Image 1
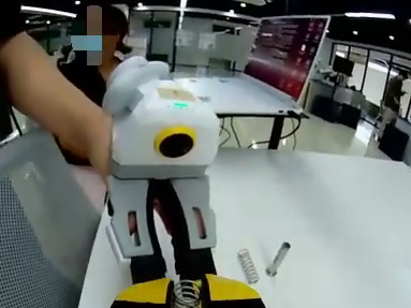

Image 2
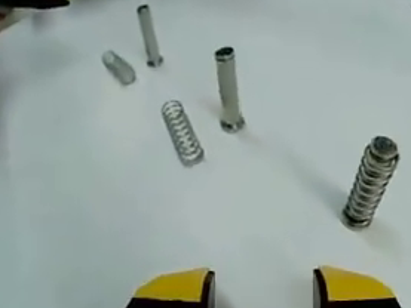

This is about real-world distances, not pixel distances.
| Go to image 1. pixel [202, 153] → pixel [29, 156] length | 22.3 centimeters |
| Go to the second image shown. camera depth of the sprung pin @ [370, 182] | 12.5 centimeters |
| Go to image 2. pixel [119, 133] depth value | 22.9 centimeters |
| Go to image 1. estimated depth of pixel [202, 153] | 15.7 centimeters |
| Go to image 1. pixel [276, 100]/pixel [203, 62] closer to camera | pixel [276, 100] |
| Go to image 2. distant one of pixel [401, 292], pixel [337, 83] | pixel [337, 83] |
